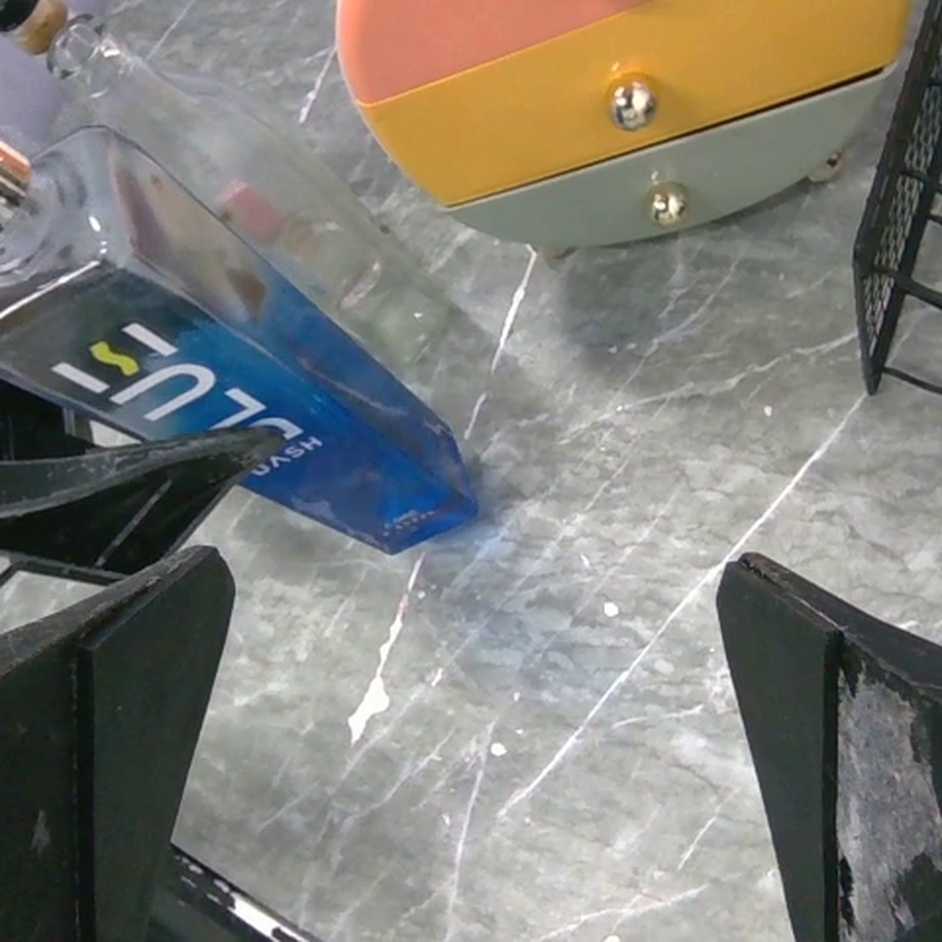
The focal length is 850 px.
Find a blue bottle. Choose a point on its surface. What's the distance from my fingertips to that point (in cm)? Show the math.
Where the fingertips would meet: at (472, 574), depth ≈ 14.9 cm
Blue bottle: at (124, 309), depth ≈ 24.6 cm
Ahead = object depth − fingertip depth = 24.6 − 14.9 = 9.7 cm
Right of the fingertips ≈ -10.5 cm
Down from the fingertips ≈ -6.4 cm
Distance = √(ahead² + right² + down²) = √(9.7² + (-10.5)² + (-6.4)²) = 15.7 cm
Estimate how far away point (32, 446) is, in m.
0.305
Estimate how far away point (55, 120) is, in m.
0.766
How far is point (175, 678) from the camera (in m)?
0.127
